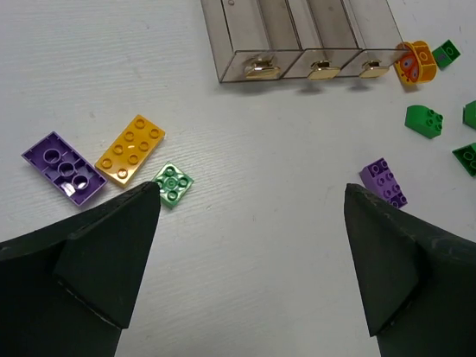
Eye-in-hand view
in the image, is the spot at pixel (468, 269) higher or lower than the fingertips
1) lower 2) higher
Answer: 1
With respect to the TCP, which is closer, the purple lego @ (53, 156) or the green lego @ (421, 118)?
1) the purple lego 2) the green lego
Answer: 1
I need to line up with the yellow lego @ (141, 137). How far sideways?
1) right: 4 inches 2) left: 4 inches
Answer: 2
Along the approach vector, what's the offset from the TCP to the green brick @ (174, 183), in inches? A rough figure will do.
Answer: 4 inches
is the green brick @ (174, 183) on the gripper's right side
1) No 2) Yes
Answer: 1
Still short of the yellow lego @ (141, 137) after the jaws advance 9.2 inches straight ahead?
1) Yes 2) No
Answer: 2
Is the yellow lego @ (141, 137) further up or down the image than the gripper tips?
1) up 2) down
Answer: 1
